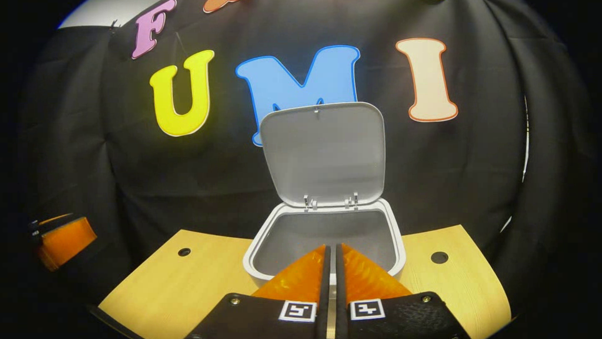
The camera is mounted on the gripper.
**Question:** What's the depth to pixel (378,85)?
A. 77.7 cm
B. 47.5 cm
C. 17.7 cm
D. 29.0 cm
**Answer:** B

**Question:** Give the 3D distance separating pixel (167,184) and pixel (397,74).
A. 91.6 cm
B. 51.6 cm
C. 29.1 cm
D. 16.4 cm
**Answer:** A

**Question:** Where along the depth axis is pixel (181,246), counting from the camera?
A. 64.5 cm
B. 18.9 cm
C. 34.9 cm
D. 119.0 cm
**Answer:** A

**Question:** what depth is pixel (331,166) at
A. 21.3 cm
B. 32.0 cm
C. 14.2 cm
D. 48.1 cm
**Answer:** B

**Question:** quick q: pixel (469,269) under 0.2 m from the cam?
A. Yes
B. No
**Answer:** B

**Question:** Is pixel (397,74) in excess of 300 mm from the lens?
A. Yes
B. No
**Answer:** A

